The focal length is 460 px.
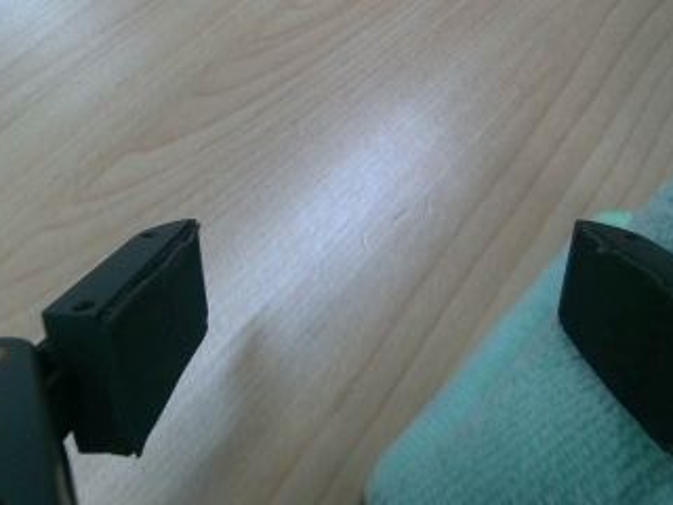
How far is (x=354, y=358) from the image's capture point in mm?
135

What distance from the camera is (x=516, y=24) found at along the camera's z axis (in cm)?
17.9

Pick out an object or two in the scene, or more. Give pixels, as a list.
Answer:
- cloth [541,432]

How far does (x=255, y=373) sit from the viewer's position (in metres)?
0.13

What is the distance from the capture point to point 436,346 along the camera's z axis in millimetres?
137

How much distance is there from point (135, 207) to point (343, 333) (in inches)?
3.06

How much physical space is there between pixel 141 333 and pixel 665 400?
81 mm

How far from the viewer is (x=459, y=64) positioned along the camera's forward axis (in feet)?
0.56

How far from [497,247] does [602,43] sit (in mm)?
103

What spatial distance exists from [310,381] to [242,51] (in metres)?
0.12

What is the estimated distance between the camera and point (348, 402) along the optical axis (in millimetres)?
131

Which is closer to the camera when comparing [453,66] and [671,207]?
[671,207]

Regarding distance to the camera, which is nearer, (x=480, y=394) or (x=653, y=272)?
(x=653, y=272)

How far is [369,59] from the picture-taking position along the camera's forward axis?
0.557 feet

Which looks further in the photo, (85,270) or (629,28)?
(629,28)

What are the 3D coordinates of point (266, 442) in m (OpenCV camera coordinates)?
(-0.019, 0.053, 0.127)

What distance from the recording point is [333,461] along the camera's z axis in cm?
12.6

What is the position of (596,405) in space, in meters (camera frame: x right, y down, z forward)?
(0.049, 0.029, 0.084)
